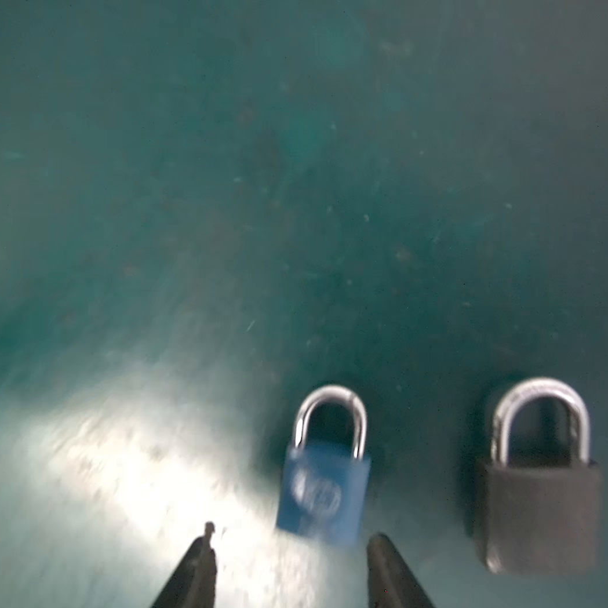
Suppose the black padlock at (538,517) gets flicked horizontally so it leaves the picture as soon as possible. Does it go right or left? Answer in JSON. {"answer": "right"}
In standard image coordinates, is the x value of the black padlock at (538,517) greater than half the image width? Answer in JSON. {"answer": "yes"}
